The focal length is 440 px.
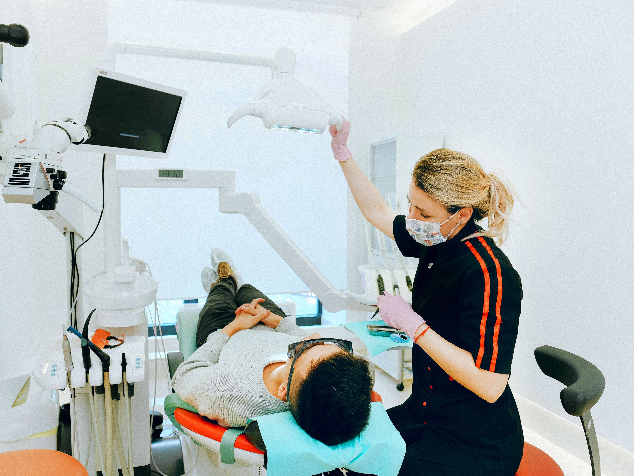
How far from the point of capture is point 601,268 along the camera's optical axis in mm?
2168

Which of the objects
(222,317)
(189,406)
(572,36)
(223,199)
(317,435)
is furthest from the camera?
(572,36)

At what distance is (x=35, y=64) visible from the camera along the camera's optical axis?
1804mm

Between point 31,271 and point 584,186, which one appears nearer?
point 584,186

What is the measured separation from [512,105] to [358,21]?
5.37ft

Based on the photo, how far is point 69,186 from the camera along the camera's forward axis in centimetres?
136

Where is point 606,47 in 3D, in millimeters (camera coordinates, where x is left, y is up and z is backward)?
(-1380, 907, -2129)

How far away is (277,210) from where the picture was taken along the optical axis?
3510 millimetres

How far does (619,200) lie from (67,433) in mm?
2592

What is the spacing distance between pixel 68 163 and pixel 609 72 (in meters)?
3.25

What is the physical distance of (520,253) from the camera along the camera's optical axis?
2.65 metres

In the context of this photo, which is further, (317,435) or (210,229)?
(210,229)

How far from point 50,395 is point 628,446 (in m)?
2.45

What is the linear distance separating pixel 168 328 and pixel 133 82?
2.56 metres

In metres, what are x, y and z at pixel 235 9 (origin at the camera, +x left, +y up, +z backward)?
(0.63, 1.76, -3.36)

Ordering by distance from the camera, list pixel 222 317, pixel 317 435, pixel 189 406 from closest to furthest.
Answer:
pixel 317 435
pixel 189 406
pixel 222 317

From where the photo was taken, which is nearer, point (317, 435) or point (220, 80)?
point (317, 435)

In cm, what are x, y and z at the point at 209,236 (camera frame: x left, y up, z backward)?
(83, 1, -334)

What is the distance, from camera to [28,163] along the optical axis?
112 cm

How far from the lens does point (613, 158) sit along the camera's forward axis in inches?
82.9

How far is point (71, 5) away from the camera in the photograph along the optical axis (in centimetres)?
297

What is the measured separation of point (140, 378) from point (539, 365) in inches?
44.9

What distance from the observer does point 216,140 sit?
3.30m
